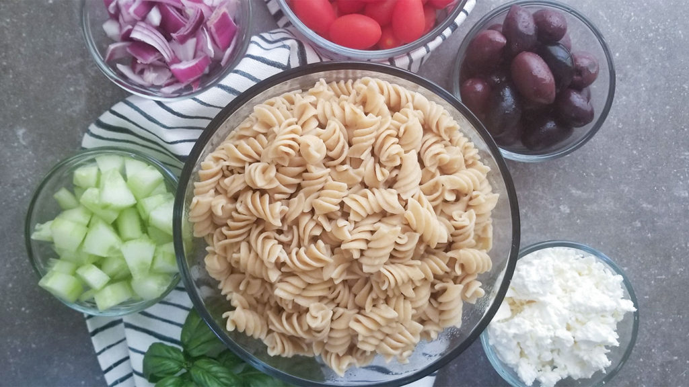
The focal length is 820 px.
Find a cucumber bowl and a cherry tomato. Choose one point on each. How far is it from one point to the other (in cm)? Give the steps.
Cucumber bowl: pixel (104, 231), depth ≈ 50.2 cm
Cherry tomato: pixel (354, 31), depth ≈ 51.6 cm
Gap across the image ≈ 19.8 cm
Depth gap = 51.6 - 50.2 = 1.4 cm
Total distance = √(gap across the image² + depth gap²) = √(19.8² + 1.4²) = 19.8 cm
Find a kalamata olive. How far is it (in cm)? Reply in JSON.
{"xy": [502, 109], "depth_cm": 52.1}
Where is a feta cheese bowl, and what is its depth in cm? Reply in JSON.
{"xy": [564, 319], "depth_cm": 52.0}
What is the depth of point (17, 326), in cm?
54.9
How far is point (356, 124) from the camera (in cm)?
44.7
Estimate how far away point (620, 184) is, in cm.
57.0
